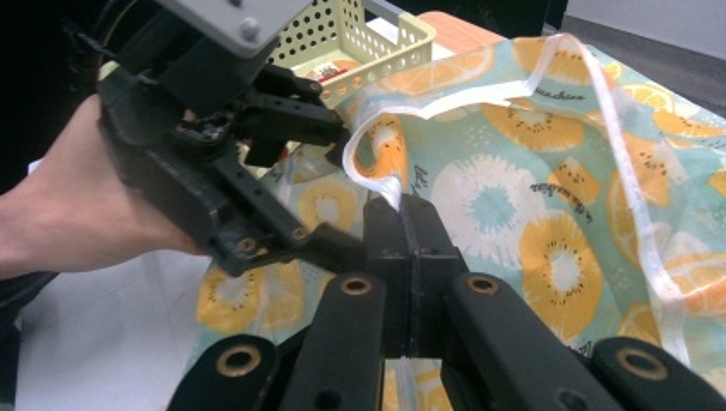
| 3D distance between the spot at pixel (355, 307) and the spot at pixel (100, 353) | 29.0cm |
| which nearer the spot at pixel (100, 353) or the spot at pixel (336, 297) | the spot at pixel (336, 297) |
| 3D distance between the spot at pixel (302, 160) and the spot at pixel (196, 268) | 16.3cm |
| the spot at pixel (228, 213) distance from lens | 14.1cm |
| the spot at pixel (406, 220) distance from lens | 9.9cm |
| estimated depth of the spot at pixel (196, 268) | 30.4cm |
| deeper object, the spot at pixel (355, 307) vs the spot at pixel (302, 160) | the spot at pixel (302, 160) |
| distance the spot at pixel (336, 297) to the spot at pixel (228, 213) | 8.7cm |
